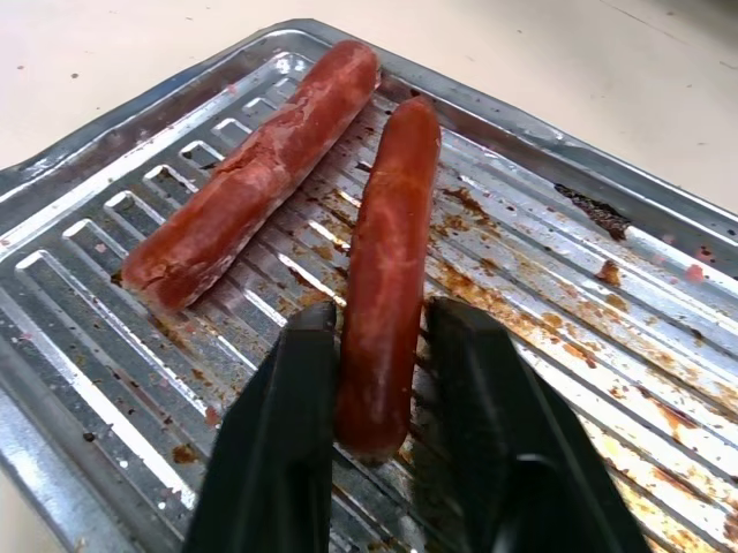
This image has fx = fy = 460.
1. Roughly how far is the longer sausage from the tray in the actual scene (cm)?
4.8
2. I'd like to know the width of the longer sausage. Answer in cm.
1.7
